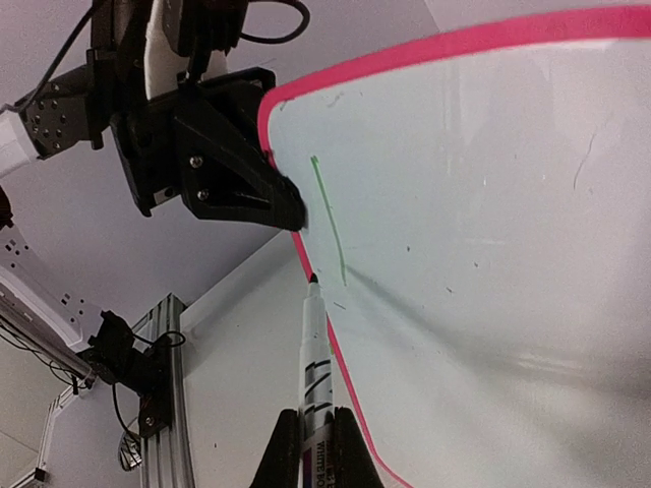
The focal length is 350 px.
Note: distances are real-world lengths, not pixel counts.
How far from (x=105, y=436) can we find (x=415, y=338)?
2.124 feet

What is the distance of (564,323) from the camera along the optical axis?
0.066 m

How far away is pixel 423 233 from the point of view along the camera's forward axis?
0.306ft

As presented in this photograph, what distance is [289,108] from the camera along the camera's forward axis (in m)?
0.115

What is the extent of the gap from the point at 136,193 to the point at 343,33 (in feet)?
1.727

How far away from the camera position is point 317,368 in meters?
0.101

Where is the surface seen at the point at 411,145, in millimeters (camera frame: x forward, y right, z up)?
(82, 23, 24)

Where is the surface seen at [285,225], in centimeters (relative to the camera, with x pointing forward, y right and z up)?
(15.0, -1.4, 0.8)

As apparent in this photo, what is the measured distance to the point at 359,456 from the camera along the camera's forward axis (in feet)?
0.220

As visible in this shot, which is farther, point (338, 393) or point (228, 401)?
point (228, 401)

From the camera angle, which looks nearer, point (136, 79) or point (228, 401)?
point (136, 79)

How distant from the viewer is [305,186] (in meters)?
0.133

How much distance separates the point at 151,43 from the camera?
0.463ft

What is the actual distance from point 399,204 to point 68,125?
0.812 feet

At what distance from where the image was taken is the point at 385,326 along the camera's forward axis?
13.6cm

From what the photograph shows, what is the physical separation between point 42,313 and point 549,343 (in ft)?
1.704

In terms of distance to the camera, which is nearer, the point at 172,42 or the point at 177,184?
the point at 172,42

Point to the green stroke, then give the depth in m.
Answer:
(331,219), 0.128 m

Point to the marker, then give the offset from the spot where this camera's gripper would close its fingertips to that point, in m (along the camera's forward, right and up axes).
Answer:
(314,356), offset (0.011, -0.003, 0.017)
